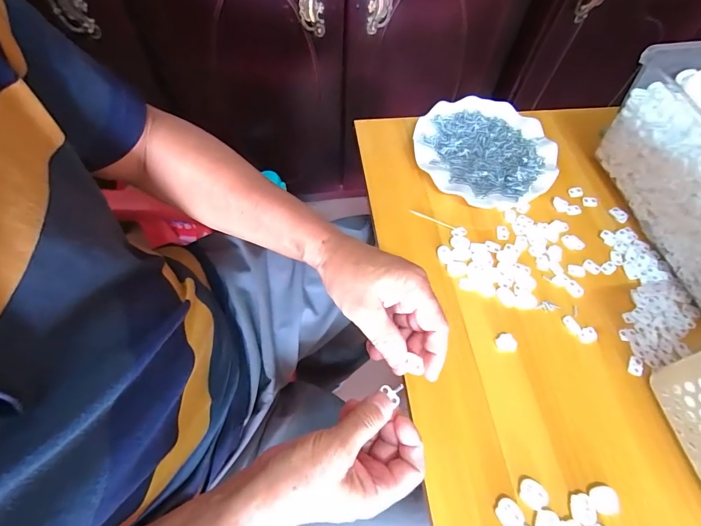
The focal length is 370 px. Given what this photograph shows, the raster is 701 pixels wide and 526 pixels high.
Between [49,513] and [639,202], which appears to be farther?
[639,202]

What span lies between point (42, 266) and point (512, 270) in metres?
0.417

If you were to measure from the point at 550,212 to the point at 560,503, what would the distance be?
1.036 ft

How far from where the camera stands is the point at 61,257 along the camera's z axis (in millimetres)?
216

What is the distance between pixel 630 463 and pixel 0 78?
21.33 inches

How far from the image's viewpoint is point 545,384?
36.8 centimetres

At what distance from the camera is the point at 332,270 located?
0.308 metres

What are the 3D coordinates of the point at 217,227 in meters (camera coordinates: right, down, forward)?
(-0.136, -0.036, 0.376)

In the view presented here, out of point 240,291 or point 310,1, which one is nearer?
point 240,291

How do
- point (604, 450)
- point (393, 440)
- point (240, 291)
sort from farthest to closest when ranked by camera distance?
point (240, 291)
point (604, 450)
point (393, 440)

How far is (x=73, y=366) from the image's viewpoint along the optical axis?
0.740 ft

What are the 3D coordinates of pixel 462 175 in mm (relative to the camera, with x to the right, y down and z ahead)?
(143, -112, 471)

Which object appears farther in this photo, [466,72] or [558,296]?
[466,72]

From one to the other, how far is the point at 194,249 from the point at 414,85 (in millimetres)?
519

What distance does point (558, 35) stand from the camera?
0.674 metres

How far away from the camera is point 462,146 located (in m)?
0.496

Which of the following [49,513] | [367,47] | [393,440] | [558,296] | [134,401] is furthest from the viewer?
[367,47]

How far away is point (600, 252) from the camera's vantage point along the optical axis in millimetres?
438

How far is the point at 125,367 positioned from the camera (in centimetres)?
24.5

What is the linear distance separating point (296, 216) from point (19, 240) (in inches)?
7.34

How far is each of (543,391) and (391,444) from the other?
0.169 metres

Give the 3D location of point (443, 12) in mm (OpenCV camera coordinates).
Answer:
(160, -430, 631)

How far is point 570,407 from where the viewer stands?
35.9 cm
